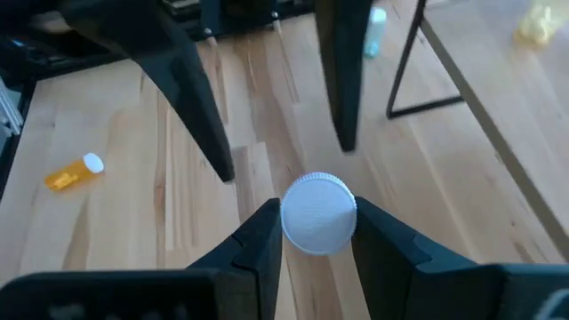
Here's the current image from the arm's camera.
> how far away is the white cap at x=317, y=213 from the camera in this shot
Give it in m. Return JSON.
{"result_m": 0.094}
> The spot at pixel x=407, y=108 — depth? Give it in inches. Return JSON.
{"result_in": 14.2}
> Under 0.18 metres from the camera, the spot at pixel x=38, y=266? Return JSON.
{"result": false}
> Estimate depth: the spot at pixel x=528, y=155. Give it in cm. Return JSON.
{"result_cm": 16.7}
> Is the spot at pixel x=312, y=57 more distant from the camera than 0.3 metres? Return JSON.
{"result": true}
